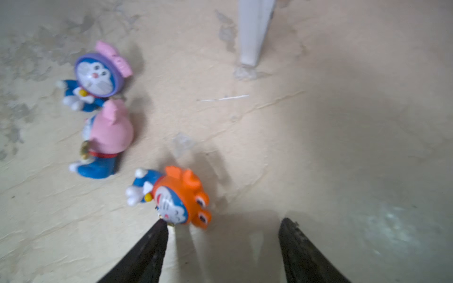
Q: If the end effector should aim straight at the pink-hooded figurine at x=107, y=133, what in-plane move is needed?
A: 2.8 in left, 1.8 in up
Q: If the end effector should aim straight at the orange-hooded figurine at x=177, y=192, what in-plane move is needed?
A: 0.9 in left, 1.0 in up
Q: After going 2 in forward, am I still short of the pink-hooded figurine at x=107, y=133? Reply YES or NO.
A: NO
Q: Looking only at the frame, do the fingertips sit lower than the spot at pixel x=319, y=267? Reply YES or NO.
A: NO
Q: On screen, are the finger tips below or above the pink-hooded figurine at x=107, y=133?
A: below
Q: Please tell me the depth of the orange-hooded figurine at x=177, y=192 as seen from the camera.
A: 3.3 in
